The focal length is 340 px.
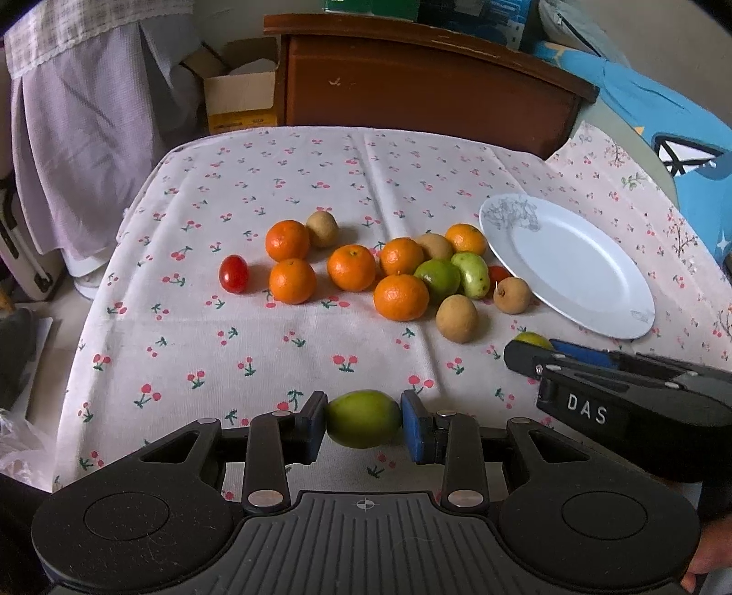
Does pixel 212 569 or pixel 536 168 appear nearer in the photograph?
pixel 212 569

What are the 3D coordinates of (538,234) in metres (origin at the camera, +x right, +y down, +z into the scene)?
(0.177, -0.084, 0.314)

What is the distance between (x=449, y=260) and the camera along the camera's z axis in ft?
0.810

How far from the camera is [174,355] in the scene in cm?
18.0

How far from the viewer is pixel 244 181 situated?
12.38 inches

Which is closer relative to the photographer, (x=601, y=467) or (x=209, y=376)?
(x=601, y=467)

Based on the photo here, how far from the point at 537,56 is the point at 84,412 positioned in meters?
0.840

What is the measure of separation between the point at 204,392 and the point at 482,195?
34.0 cm

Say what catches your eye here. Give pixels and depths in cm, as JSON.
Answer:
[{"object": "green fruit", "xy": [363, 419], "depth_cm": 13.5}, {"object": "cherry-print cloth", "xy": [320, 183], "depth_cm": 32.3}, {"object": "wooden cabinet", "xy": [411, 92], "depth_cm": 39.2}, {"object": "small red tomato", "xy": [233, 273], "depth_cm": 21.0}]

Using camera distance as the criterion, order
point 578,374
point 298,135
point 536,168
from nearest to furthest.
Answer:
point 578,374 < point 298,135 < point 536,168

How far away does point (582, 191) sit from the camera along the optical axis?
1.383ft

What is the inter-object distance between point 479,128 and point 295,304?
16.34 inches

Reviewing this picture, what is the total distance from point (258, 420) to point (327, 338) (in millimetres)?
111

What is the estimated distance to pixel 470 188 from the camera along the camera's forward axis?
0.360 m

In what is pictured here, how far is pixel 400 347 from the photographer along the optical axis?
0.208 meters

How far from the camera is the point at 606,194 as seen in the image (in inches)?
15.02

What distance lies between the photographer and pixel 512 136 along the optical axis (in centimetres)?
45.0

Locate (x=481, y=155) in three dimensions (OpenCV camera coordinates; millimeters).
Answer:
(165, -231, 431)
